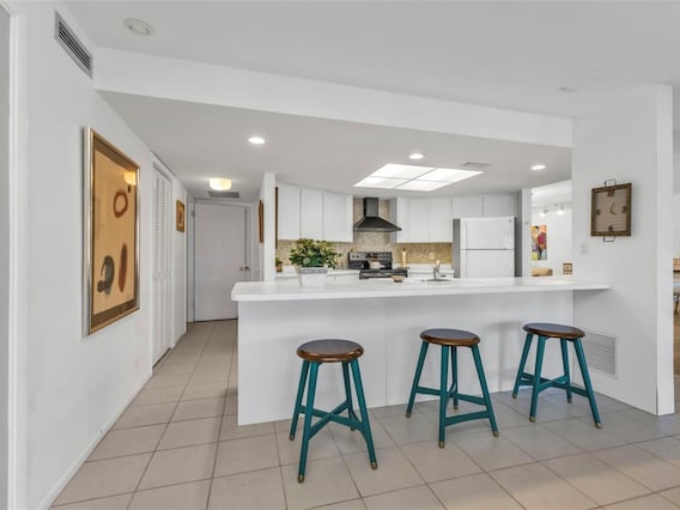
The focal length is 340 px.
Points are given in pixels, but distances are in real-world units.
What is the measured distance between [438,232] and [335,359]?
4.49 metres

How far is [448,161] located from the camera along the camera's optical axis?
359 centimetres

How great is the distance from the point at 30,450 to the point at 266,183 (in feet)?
10.6

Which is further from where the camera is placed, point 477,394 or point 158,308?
point 158,308

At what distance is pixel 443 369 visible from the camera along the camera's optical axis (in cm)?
210

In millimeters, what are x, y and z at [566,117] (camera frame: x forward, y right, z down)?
(3083, 2060, -1243)

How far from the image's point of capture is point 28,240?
4.76 ft

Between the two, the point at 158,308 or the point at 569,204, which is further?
the point at 569,204

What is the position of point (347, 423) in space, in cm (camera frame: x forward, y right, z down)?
(190, 5, 93)

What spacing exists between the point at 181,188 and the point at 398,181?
9.76 ft

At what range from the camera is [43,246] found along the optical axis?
61.5 inches

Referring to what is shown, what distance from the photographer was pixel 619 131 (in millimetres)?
2685

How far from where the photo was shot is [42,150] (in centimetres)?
156

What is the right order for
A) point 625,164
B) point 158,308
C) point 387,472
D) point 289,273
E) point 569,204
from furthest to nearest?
1. point 569,204
2. point 289,273
3. point 158,308
4. point 625,164
5. point 387,472

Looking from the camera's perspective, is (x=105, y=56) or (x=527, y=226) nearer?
(x=105, y=56)

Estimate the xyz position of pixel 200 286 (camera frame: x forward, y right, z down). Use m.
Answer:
(5.89, -2.36, 0.54)

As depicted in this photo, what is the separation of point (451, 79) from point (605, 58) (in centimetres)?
92

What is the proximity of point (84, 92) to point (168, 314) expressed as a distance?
2.72 meters

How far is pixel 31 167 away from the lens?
1.48 metres

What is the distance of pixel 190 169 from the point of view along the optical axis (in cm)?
393

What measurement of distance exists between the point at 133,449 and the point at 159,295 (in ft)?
6.27

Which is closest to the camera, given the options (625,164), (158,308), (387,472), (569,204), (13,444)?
(13,444)

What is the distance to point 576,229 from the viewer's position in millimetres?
3049
